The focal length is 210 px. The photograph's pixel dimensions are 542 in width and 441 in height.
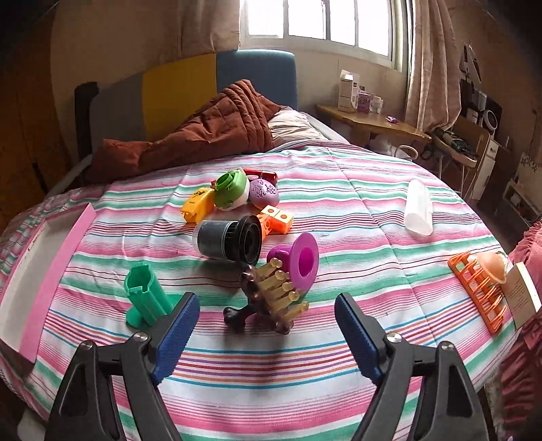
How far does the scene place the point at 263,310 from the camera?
5.61 inches

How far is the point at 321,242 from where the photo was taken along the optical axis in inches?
10.14

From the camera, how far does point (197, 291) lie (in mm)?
199

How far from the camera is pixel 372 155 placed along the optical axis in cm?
48.8

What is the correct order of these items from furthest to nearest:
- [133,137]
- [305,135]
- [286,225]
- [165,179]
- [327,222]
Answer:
1. [133,137]
2. [305,135]
3. [165,179]
4. [327,222]
5. [286,225]

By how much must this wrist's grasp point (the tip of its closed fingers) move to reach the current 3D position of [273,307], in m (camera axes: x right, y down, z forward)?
(0.004, 0.013, 0.011)

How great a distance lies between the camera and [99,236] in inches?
10.28

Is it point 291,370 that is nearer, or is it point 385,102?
point 291,370

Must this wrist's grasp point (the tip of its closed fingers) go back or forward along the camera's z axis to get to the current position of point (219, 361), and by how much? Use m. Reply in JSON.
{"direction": "forward", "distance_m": 0.019}

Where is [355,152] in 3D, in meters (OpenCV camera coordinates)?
(0.237, -0.224, 0.484)

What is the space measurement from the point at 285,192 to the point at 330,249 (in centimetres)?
13.7

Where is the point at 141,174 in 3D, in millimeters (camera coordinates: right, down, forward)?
(-292, -145, 410)

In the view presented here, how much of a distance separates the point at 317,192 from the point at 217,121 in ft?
1.099

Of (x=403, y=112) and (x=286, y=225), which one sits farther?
(x=403, y=112)

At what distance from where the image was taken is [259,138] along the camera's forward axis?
478 mm

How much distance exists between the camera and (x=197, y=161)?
1.430 ft

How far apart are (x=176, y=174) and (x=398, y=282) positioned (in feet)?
1.450

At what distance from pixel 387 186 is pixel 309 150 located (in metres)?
0.211

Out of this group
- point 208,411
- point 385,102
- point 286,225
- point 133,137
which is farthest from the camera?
point 385,102

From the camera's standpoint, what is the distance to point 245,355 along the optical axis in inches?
6.00

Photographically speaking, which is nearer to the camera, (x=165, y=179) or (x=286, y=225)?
(x=286, y=225)

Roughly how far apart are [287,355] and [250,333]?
3.7 cm

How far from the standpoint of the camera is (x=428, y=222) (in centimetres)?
24.9

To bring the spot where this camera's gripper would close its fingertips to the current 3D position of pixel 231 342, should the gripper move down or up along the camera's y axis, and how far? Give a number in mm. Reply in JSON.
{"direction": "down", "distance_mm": 54}

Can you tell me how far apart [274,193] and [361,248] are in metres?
0.143

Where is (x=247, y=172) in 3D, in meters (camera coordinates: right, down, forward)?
(-0.033, -0.112, 0.352)

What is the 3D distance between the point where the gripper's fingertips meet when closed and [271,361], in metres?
0.069
